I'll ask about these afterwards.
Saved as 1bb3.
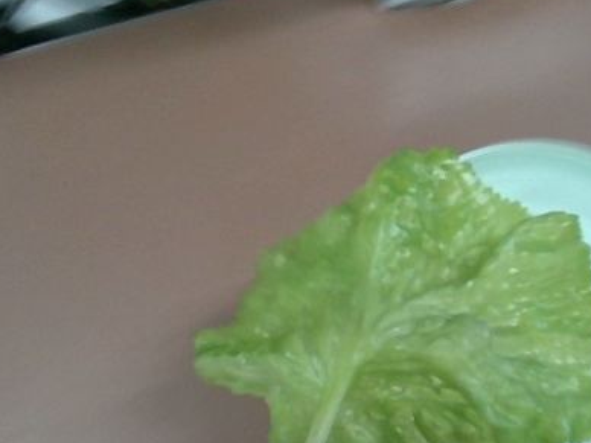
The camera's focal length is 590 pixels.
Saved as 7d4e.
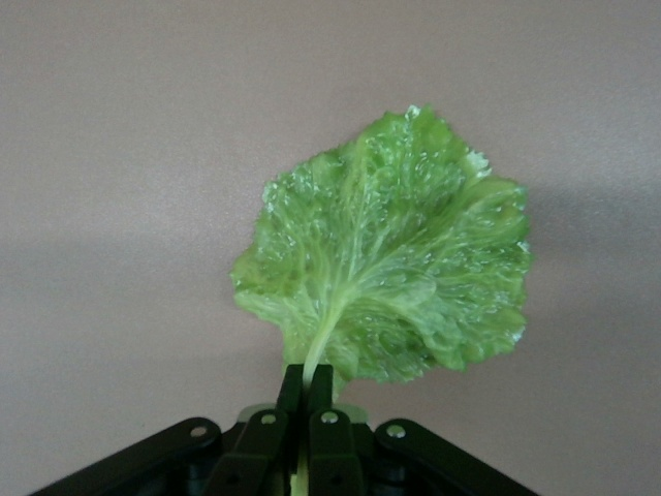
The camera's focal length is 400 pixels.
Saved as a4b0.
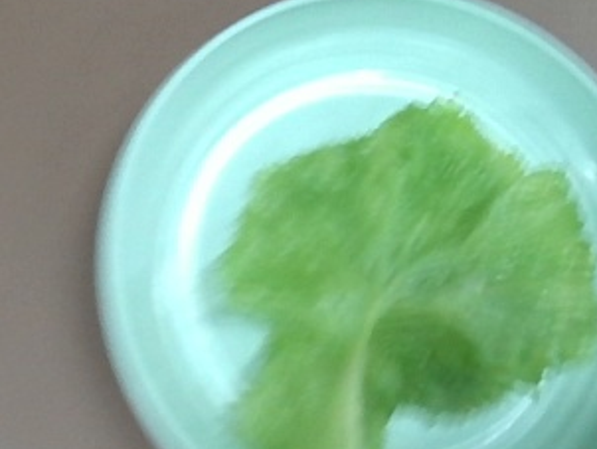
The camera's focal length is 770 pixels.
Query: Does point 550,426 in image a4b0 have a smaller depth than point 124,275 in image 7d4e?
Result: No
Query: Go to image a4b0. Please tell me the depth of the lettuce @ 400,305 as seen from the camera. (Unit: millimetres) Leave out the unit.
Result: 255
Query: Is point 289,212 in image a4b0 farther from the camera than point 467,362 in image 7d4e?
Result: Yes
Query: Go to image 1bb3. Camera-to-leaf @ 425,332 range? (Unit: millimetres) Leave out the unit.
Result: 165
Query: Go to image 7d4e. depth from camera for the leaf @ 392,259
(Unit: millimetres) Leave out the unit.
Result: 161
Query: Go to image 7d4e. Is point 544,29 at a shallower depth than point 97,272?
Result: Yes
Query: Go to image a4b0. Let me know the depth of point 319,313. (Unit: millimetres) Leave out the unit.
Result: 254
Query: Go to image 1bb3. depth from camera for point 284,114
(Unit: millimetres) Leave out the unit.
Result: 347
